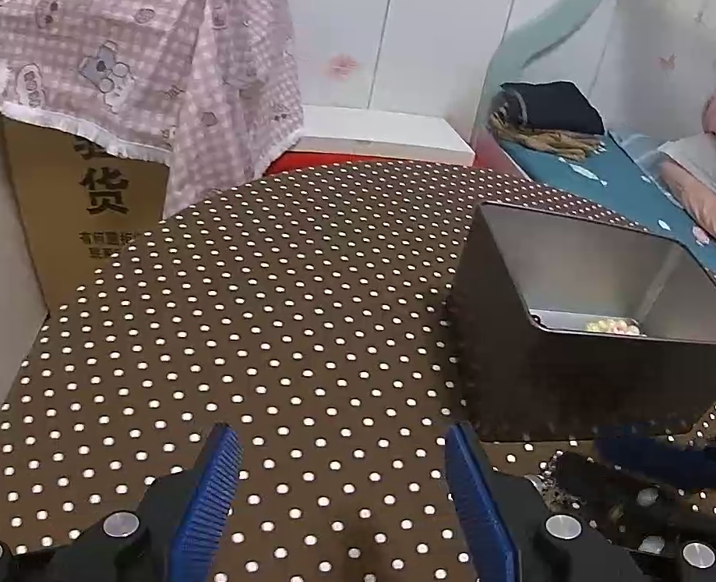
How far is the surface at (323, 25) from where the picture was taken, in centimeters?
Around 136.3 centimeters.
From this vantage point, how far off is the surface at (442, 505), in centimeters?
17.8 centimeters or so.
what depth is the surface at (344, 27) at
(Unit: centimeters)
Close to 137.4 centimeters.
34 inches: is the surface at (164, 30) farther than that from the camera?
nope
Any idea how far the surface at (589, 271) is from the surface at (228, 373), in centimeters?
roughly 20.9 centimeters
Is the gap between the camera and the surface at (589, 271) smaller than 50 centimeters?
yep
